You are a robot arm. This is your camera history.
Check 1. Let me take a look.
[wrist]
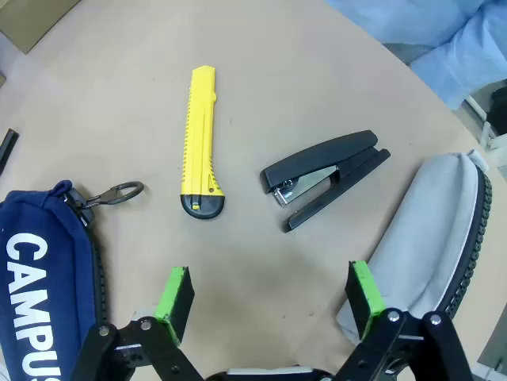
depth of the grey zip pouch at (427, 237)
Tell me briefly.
Estimated at 8.9 in.

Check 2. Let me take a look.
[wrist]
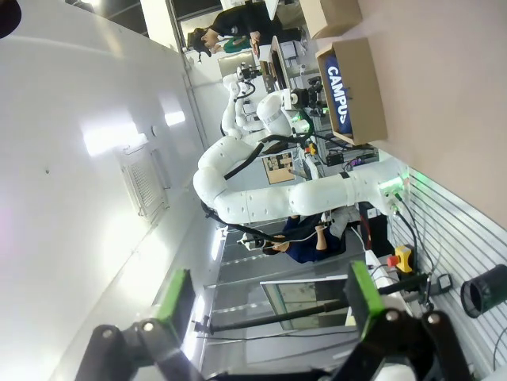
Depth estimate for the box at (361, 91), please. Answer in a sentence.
The depth is 22.5 in.

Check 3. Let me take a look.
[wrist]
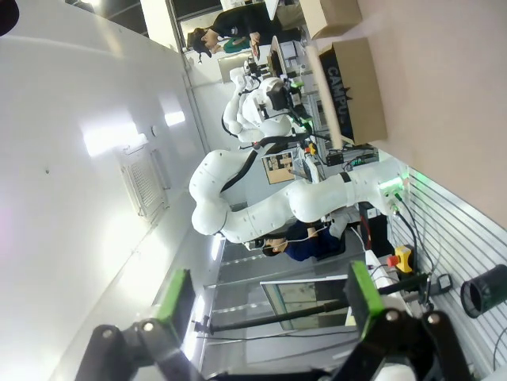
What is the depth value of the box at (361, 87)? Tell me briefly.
Roughly 22.4 in.

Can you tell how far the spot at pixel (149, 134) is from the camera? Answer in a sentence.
I'd say 136.2 in.

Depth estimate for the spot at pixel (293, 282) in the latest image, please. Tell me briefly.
Roughly 39.2 in from the viewpoint.

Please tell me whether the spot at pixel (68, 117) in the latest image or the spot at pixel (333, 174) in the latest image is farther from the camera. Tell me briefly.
The spot at pixel (333, 174) in the latest image.

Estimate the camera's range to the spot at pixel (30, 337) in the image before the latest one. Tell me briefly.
Around 45.0 in.

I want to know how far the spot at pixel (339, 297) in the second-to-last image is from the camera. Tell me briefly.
About 39.7 in.

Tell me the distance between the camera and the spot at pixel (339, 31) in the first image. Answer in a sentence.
It's about 11.6 in away.

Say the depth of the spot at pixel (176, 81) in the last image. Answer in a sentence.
The spot at pixel (176, 81) in the last image sits about 198.9 in away.

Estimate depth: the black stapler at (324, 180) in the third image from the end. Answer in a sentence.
It's roughly 10.4 in from the lens.

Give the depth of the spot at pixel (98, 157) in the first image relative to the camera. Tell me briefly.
About 9.5 in.

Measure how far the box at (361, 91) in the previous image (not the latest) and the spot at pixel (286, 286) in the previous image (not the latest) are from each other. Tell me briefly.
approx 28.9 in

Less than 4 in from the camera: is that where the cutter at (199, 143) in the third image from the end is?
no

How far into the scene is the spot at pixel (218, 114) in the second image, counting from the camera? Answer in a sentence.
It's about 235.4 in away.

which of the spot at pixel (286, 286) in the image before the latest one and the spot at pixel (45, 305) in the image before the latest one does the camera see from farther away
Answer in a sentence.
The spot at pixel (45, 305) in the image before the latest one is the more distant one.

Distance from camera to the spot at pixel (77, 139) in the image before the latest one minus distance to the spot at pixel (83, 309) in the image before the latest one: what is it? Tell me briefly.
Around 14.3 in deeper.

